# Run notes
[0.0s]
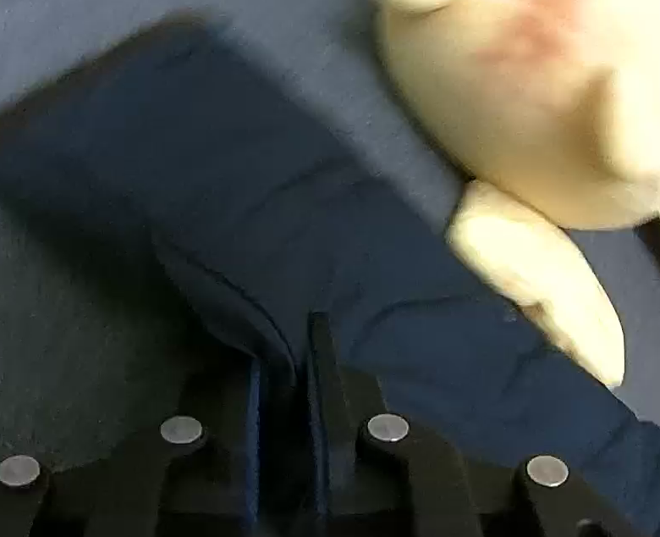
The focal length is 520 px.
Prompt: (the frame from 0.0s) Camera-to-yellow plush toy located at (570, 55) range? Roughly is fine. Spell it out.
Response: Nineteen centimetres.

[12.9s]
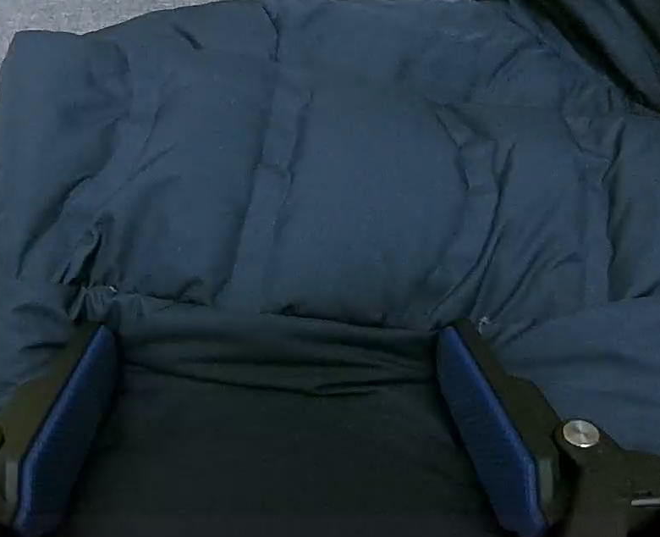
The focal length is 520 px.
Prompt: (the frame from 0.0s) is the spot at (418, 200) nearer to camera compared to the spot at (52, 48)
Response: No.

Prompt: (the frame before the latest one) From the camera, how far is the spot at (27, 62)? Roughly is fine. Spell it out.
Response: Fourteen centimetres.

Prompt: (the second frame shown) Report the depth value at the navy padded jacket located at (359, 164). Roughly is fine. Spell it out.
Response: Thirteen centimetres.

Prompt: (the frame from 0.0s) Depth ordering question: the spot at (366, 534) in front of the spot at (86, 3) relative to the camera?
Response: Yes.

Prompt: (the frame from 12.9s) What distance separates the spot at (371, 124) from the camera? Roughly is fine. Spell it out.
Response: Fourteen centimetres.

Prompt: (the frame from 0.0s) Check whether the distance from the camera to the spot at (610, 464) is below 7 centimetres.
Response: No.

